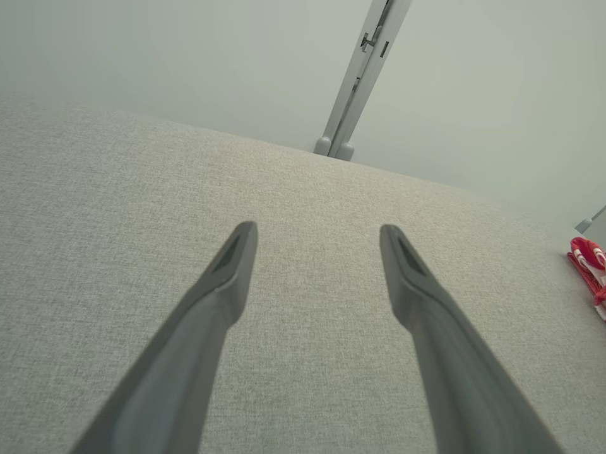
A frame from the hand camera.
the spot at <108, 263> distance from lens = 22 cm.
the spot at <476, 125> depth (from camera) = 83 cm.
the spot at <71, 130> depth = 32 cm.
the spot at <160, 225> observed depth = 25 cm.
Euclidean distance the spot at <160, 225> to the spot at <476, 125> = 88 cm.
the spot at <71, 130>–the spot at <194, 123> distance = 47 cm.
sensor-to-spot at <194, 123> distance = 76 cm.
